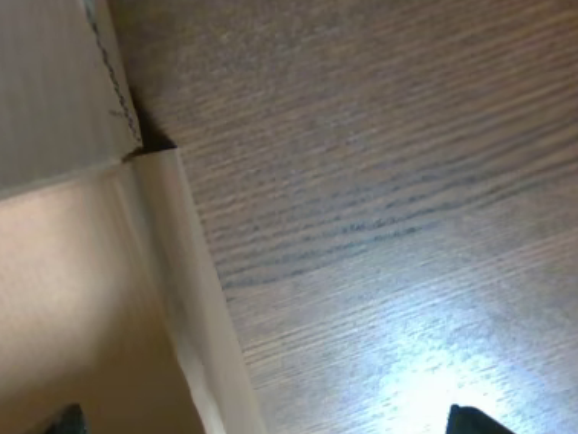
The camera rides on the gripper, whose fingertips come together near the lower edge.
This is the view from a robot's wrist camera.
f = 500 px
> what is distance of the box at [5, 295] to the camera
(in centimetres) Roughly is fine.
19 cm.
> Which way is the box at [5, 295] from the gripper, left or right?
Left.
